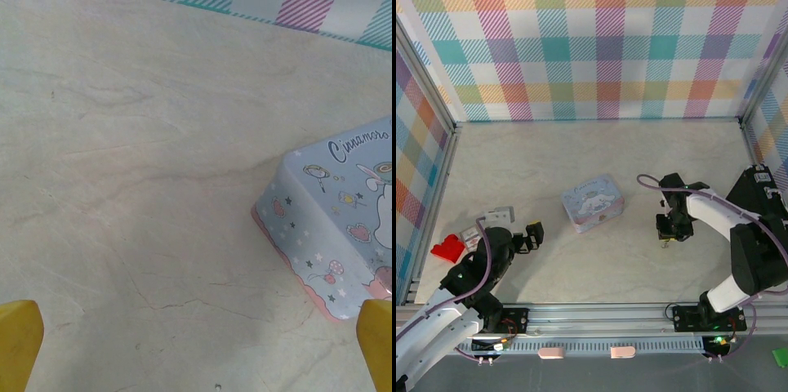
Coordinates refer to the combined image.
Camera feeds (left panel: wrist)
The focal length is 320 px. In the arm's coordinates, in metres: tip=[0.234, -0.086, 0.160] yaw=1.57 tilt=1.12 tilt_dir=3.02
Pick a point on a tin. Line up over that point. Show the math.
Tin: at (365, 221)
Going straight down, the gripper lands at: (143, 383)
Offset right in the picture ≈ 0.141 m
Offset up in the picture ≈ 0.096 m
Picture right, in the arm's axes = (cos(yaw), sin(yaw)) = (cos(1.57), sin(1.57)) = (0.001, 1.000)
Picture up, in the arm's axes = (-sin(yaw), cos(yaw)) = (-1.000, 0.001)
Move = offset right × picture right + offset up × picture up = 0.141 × (0.001, 1.000) + 0.096 × (-1.000, 0.001) = (-0.096, 0.141) m
Target = tip + move = (0.234, -0.086) + (-0.096, 0.141) = (0.138, 0.055) m
Distance to move = √((-0.096)² + 0.141²) = 0.171 m
Lined up already (within 0.02 m)? 0.171 ≥ 0.02, so no
